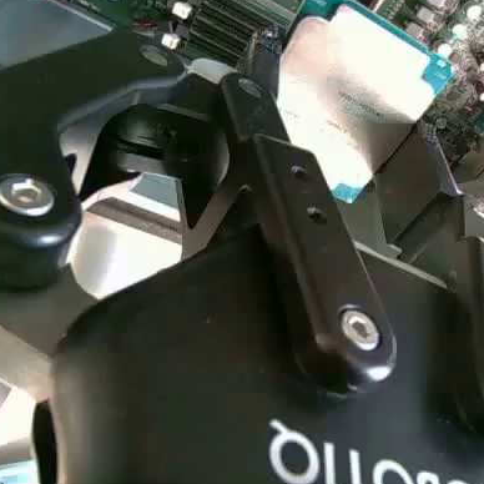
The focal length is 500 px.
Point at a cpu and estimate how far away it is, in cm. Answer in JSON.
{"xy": [368, 85], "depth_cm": 13.6}
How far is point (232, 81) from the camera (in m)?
0.101
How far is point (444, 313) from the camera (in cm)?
8.2
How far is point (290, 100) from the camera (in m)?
0.137
